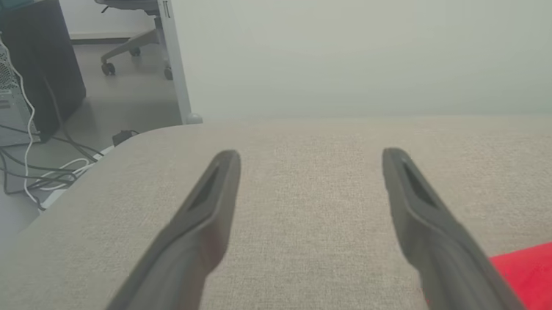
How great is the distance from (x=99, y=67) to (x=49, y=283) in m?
2.450

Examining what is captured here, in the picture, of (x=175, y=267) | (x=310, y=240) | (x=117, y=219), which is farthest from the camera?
(x=117, y=219)

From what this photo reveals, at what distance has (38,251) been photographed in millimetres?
338

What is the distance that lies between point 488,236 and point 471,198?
0.159ft

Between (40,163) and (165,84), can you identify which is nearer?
(40,163)

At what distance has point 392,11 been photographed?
70.8 centimetres

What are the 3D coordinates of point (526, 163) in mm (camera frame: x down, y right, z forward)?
(10, 266, 352)

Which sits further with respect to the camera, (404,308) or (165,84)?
(165,84)

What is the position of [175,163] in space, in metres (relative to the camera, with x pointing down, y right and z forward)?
(0.009, -0.117, 0.439)

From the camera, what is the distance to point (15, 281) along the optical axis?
30.9cm

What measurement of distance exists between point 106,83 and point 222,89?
5.109 ft

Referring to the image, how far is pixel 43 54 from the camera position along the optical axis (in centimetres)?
133.8

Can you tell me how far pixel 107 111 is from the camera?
5.854 feet

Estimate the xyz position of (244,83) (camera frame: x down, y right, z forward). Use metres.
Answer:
(-0.165, -0.072, 0.835)

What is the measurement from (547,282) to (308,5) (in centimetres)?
65.6

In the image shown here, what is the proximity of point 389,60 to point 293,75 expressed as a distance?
0.706 feet

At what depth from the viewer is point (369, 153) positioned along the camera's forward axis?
0.405 meters

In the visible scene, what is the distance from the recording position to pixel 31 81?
1261 millimetres

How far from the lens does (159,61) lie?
2.493m

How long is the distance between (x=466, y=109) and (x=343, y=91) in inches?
11.43

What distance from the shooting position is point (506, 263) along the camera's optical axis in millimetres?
240

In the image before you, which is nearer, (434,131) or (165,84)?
(434,131)

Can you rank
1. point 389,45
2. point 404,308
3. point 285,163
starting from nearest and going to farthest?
point 404,308
point 285,163
point 389,45
